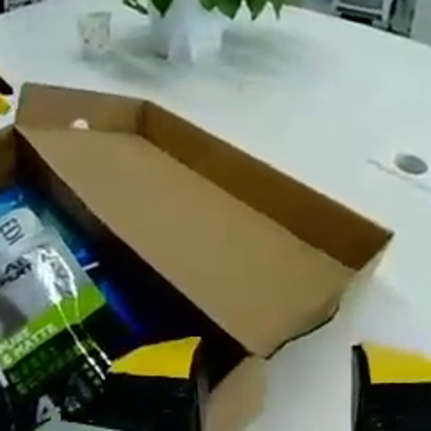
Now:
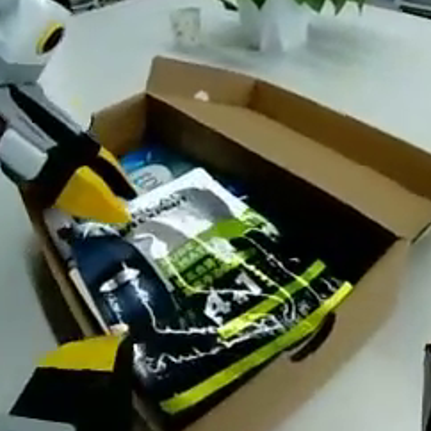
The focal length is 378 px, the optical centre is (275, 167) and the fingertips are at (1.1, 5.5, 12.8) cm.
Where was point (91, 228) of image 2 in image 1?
out of view
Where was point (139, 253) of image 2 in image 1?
out of view
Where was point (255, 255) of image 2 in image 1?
[90, 351]
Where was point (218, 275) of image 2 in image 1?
[51, 371]
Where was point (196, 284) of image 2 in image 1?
[29, 381]
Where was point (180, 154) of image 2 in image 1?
[48, 199]
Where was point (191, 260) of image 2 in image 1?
[26, 350]
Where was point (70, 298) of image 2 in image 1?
out of view
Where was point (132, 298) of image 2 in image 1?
out of view
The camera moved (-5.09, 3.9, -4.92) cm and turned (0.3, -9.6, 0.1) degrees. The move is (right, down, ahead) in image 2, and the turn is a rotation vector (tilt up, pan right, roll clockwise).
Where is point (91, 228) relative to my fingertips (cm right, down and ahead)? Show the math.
Match in image 1: out of view, so can't triangulate
Depth ≈ 23.2 cm
Right of the camera ≈ -12.5 cm
Down from the camera ≈ 4.2 cm
From the fingertips = (right, down, depth) − fingertips = (-12.5, 4.2, 23.2) − (1.1, 5.5, 12.8) = (-13.6, -1.3, 10.4) cm
Between the fingers? no
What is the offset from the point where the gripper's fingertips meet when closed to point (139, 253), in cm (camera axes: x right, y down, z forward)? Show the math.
Match in image 1: out of view, so can't triangulate
Depth ≈ 21.3 cm
Right of the camera ≈ -8.2 cm
Down from the camera ≈ 5.2 cm
From the fingertips = (right, down, depth) − fingertips = (-8.2, 5.2, 21.3) − (1.1, 5.5, 12.8) = (-9.3, -0.3, 8.5) cm
Between the fingers? no
